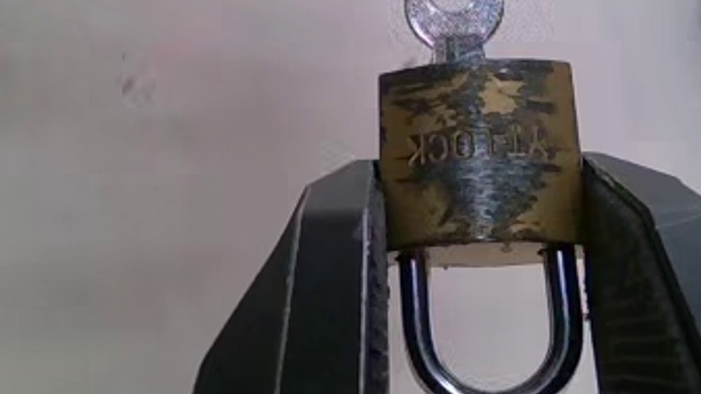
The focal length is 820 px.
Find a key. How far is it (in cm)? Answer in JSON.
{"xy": [449, 15], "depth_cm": 10.5}
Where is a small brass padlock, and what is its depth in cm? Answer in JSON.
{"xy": [478, 179], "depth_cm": 9.2}
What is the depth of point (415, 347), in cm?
9.1
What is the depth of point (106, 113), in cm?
15.0
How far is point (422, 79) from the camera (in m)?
0.098
